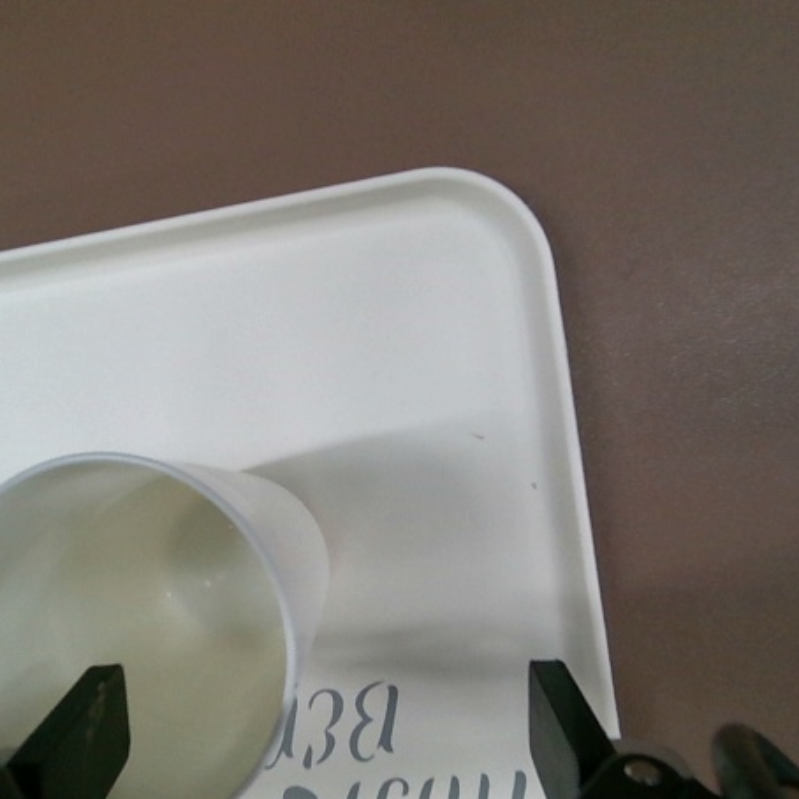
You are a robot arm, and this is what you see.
Q: Is the tray at pixel 386,317 to your left, gripper-wise?
A: no
Q: In the wrist cam view, is the tray at pixel 386,317 up or down from where the gripper points, and by how much in centimetres?
A: up: 8.7 cm
Q: how much further forward from the jaw tips to the tray at pixel 386,317
(Unit: centimetres)
A: 5.1 cm
